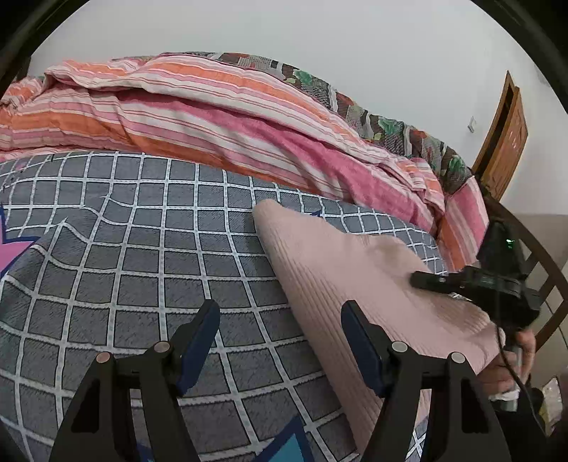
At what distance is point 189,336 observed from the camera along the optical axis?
3.20 inches

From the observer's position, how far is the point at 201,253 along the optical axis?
223mm

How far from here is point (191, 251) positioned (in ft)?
0.722

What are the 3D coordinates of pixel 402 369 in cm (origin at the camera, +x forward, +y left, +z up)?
(6.1, -4.4, -4.4)

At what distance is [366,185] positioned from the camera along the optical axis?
1.358 ft

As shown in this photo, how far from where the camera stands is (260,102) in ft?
0.967

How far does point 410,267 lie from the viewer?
0.239 m

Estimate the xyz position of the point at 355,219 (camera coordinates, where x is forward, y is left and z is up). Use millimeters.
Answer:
(395, -142, 51)

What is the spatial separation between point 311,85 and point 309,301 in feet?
1.602

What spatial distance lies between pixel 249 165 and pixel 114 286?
0.898ft

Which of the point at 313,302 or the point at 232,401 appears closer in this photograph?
the point at 232,401

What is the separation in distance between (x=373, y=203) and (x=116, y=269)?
461mm

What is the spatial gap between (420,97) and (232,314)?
2.775 ft

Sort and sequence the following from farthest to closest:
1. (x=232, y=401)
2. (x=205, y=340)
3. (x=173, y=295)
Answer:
(x=173, y=295), (x=232, y=401), (x=205, y=340)

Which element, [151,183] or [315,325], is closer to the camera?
[315,325]

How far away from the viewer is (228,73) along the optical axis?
0.285 m

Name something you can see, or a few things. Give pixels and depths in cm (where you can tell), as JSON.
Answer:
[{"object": "wooden door", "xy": [504, 142]}, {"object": "pale pink ribbed knit garment", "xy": [330, 263]}, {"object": "grey checked bedsheet", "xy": [142, 249], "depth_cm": 19.0}]

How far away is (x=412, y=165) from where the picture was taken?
0.491 metres
